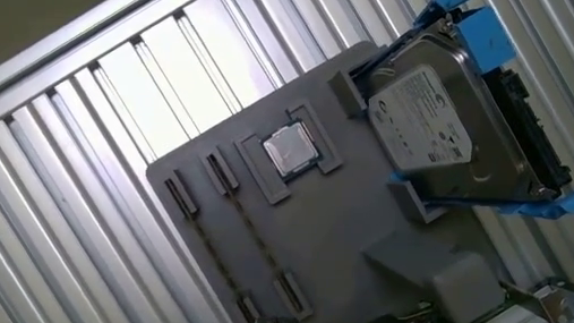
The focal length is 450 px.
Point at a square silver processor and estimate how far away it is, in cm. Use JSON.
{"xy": [291, 149], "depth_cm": 33.7}
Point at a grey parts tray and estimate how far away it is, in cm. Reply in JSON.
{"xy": [279, 198], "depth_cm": 33.9}
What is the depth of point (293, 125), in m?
0.336
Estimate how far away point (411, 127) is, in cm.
28.5
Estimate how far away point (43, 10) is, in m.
0.381
